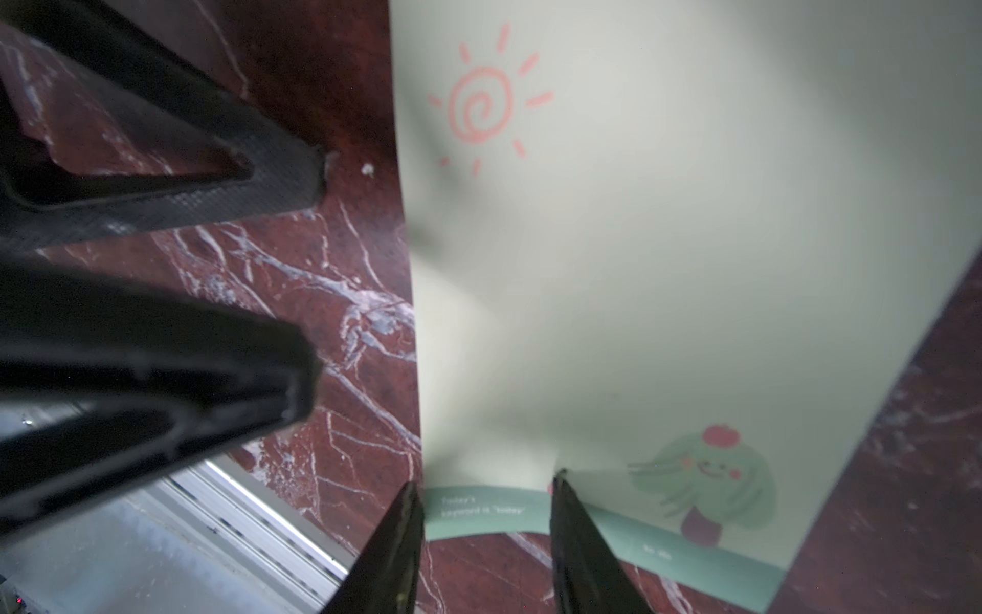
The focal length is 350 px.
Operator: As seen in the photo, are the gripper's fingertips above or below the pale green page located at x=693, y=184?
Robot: Below
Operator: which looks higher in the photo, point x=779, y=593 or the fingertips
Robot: The fingertips
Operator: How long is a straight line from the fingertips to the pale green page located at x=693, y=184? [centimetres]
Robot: Roughly 8.6 cm
